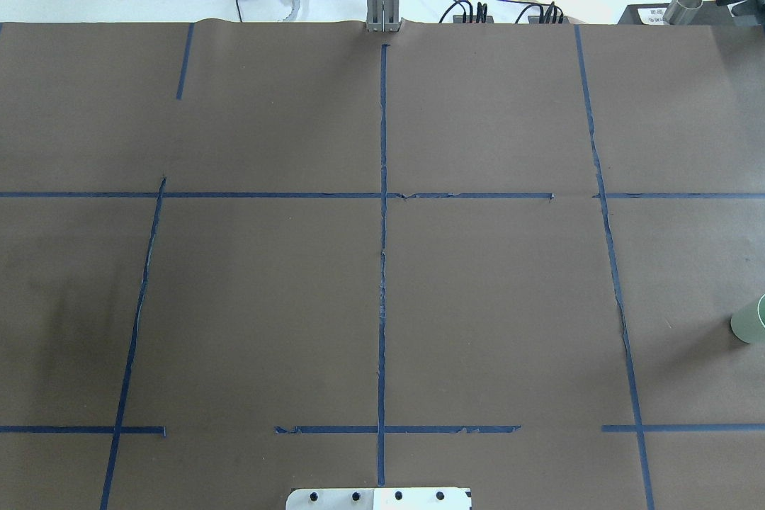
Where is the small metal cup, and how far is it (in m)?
(678, 13), 1.074 m
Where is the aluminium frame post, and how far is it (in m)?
(382, 15), 0.990 m
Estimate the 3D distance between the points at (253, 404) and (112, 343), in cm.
25.6
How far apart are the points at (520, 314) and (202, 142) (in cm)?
66.4
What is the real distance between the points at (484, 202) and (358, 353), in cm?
35.3
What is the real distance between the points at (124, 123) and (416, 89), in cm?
56.9
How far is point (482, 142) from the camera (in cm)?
94.0
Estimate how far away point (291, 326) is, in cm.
81.5
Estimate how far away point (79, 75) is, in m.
0.985
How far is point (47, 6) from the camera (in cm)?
119.5
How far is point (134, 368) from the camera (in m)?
0.786
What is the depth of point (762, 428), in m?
0.763
